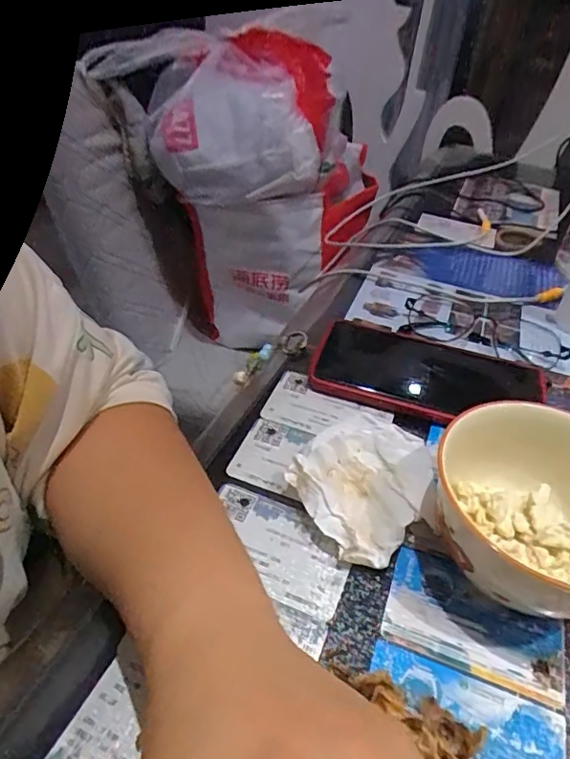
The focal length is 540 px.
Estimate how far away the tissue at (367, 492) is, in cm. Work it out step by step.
Edges: (417, 437), (339, 559)
Actual size ~ 8.7 cm
Size in pixels = sqrt((417 - 339)**2 + (559 - 437)**2) = 145 px
Depth = focal length * actual size / size in pixels = 540 * 8.7 / 145 = 32.4 cm
